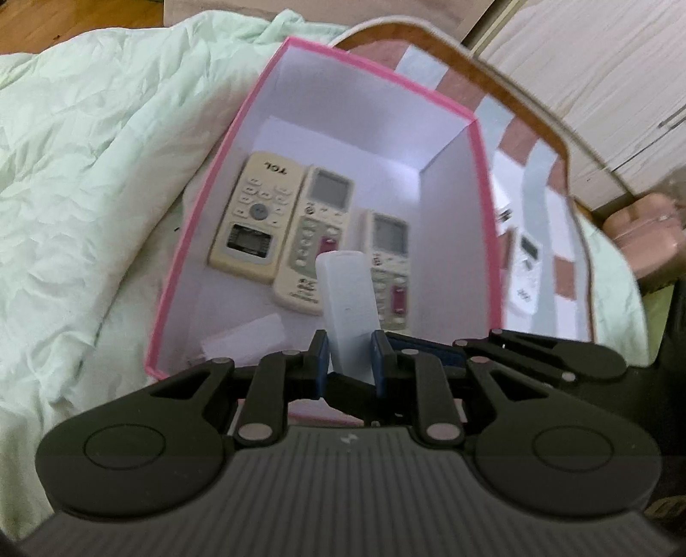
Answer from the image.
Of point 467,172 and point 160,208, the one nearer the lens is point 160,208.
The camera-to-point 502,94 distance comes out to 39.5 cm.
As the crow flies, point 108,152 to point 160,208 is 9.7 cm.
